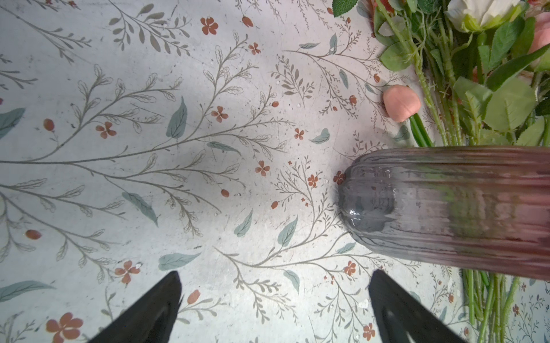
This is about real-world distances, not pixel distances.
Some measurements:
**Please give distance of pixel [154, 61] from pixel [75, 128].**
The segment joining pixel [154, 61] and pixel [75, 128] has a length of 7.7 cm.

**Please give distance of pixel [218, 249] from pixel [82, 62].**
The segment joining pixel [218, 249] and pixel [82, 62] has a length of 17.4 cm.

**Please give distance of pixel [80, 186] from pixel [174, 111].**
The segment joining pixel [80, 186] and pixel [174, 111] has a length of 8.5 cm.

